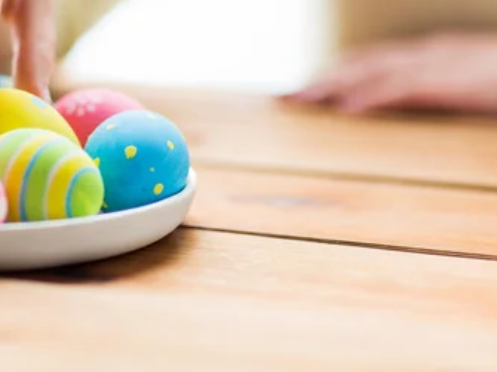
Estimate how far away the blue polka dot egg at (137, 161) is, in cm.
66.1
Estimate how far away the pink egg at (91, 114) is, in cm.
76.7
